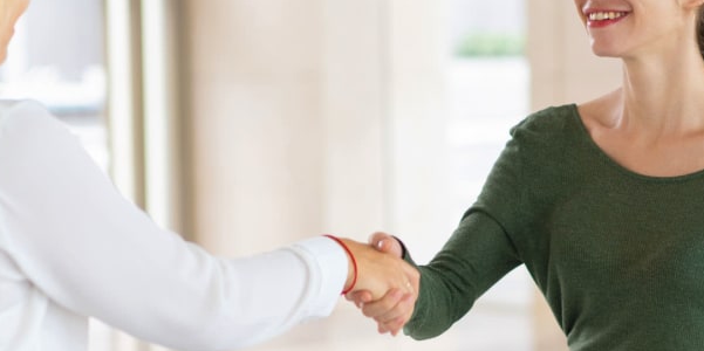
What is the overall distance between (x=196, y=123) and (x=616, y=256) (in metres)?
9.58

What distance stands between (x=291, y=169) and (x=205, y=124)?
943 mm

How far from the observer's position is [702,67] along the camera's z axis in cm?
299

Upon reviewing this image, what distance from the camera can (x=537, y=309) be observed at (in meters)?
10.2

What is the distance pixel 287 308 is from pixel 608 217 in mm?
1043

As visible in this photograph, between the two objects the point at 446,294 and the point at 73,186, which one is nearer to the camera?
the point at 73,186

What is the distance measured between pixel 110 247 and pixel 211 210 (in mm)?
10467

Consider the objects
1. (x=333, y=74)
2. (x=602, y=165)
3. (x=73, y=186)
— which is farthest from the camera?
(x=333, y=74)

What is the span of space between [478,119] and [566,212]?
28.2 ft

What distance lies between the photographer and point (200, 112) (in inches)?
480

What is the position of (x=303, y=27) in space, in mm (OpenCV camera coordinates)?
(-334, -1031, 11352)

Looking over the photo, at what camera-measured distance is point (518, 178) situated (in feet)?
9.99

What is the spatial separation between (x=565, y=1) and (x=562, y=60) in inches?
14.0

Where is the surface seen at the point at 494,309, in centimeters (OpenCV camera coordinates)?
(96, 90, 1097)

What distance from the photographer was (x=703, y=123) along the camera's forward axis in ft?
9.53

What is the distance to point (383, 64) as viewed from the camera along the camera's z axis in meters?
11.5

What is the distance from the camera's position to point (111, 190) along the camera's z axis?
5.82 ft

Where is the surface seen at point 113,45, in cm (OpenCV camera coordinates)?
(-175, -96, 1196)

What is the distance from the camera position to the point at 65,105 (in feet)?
39.3

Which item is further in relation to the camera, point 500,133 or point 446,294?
point 500,133

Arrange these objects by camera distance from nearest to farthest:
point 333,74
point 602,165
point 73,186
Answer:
1. point 73,186
2. point 602,165
3. point 333,74

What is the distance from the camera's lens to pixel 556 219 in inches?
116

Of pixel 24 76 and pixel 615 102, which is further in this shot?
pixel 24 76
